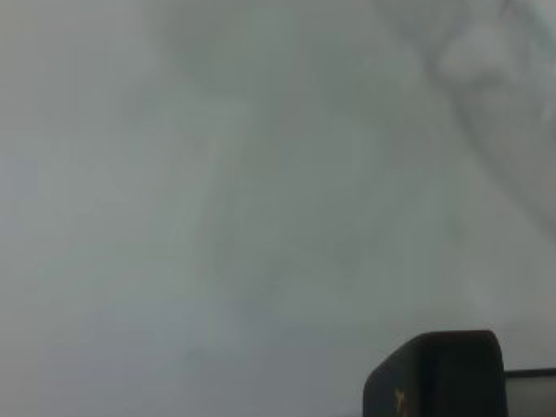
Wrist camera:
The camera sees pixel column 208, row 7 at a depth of 43.9 centimeters.
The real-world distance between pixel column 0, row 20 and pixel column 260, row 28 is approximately 11.5 centimeters.
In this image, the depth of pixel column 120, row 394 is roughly 40.1 centimeters.
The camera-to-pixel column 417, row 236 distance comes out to 41.8 centimeters.
